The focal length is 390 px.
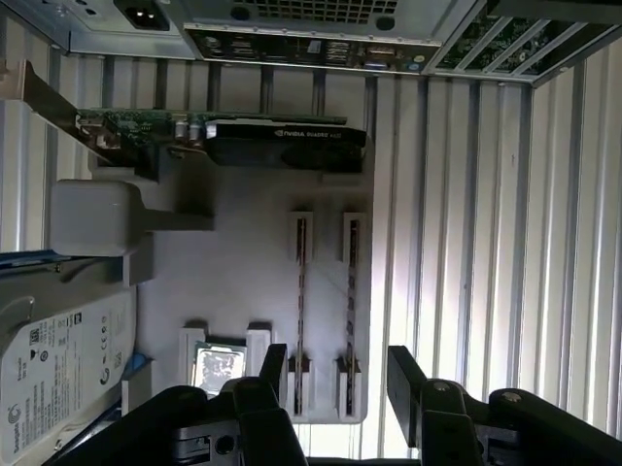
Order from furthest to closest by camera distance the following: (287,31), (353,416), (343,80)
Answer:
(343,80), (353,416), (287,31)

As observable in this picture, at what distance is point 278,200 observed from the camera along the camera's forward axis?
11.00 inches

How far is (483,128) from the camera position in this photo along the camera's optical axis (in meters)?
0.287

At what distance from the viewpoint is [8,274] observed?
0.535 feet

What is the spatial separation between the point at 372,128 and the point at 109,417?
0.267 m

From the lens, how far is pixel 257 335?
0.271 m

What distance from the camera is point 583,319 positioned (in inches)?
11.56

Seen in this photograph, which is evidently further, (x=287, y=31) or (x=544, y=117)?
(x=544, y=117)

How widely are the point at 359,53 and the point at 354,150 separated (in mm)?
72

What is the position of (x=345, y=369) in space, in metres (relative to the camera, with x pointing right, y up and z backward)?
(0.024, -0.093, -0.269)

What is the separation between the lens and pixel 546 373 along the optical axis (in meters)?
0.294

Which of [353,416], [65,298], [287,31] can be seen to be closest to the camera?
[65,298]

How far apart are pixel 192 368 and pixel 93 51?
0.783ft

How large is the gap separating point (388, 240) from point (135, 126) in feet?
0.604

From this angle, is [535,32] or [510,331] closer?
[535,32]

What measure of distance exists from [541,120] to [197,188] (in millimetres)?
263

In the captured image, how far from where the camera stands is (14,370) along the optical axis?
0.548 ft

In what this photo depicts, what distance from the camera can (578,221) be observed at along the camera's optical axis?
0.958 ft

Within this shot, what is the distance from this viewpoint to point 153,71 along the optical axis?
281 millimetres

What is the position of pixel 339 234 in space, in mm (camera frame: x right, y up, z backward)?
(20, 2, -282)

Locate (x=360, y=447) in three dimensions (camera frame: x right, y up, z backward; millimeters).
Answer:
(37, -160, -291)

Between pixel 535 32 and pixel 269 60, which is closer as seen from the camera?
pixel 535 32

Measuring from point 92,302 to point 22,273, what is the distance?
5.6cm
